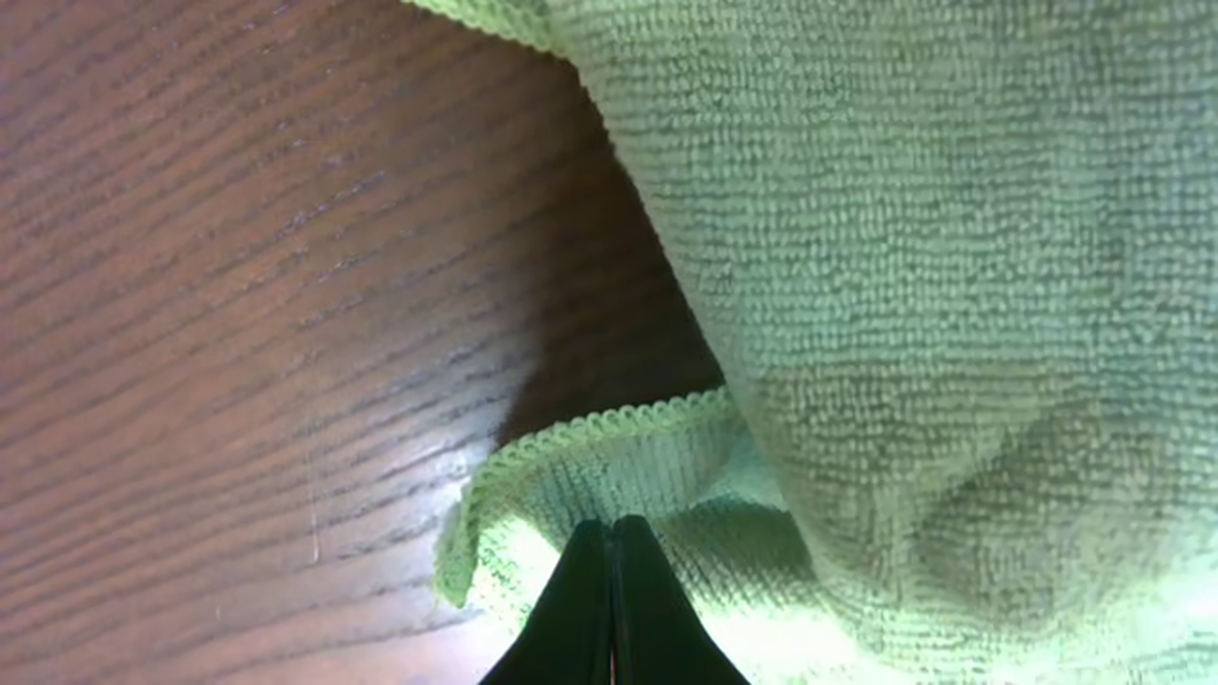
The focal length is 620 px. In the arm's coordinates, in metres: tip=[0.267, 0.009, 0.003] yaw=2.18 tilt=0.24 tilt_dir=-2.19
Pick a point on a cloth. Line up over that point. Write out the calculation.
Cloth: at (920, 164)
Where the gripper would land: (610, 514)
Error right in the picture ~ 0.038 m
Error up in the picture ~ 0.059 m
Picture right, in the arm's axes = (cos(yaw), sin(yaw)) = (cos(2.18), sin(2.18)) = (-0.572, 0.820)
Picture up, in the arm's axes = (-sin(yaw), cos(yaw)) = (-0.820, -0.572)
Move = error right * picture right + error up * picture up = 0.038 * (-0.572, 0.820) + 0.059 * (-0.820, -0.572) = (-0.070, -0.003) m
New position = tip + move = (0.267, 0.009) + (-0.070, -0.003) = (0.197, 0.006) m
Distance to move = sqrt((-0.070)**2 + (-0.003)**2) = 0.070 m
Lined up to begin with (within 0.02 m)? 0.070 >= 0.02, so no
